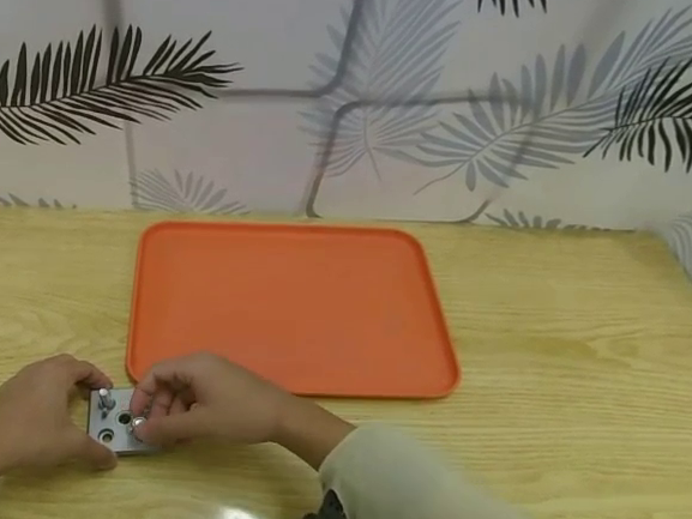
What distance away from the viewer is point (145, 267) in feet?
1.974

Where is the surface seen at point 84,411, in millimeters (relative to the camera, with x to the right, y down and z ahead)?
(-224, 147, 506)

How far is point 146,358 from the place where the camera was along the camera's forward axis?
541 mm

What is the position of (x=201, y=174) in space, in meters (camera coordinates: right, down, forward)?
(-0.149, -0.099, 0.630)

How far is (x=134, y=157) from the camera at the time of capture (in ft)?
1.974

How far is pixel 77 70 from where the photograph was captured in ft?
1.600

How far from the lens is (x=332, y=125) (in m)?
0.589

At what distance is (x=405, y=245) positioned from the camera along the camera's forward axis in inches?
26.50

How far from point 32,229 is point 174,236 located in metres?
0.166

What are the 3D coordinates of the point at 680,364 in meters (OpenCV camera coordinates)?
(0.314, 0.113, 0.685)

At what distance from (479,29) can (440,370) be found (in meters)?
0.325

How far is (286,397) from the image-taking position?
44.2 centimetres

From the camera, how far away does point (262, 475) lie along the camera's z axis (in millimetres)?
512

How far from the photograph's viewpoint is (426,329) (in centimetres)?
61.6
